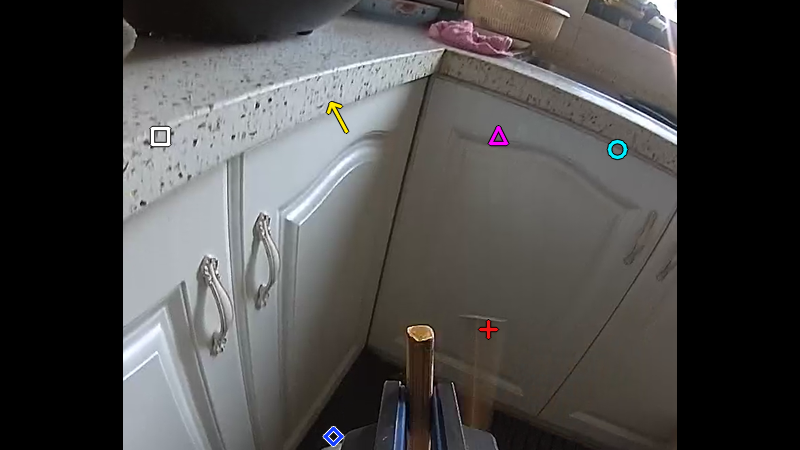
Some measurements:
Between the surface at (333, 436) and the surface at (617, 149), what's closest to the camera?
the surface at (617, 149)
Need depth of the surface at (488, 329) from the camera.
roughly 84.1 cm
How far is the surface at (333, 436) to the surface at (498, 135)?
roughly 66.8 cm
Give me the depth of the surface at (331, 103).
roughly 35.5 cm
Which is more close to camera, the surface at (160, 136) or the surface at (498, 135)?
the surface at (160, 136)
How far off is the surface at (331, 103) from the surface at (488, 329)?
roughly 63.1 cm
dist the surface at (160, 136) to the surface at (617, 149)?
roughly 60.6 cm
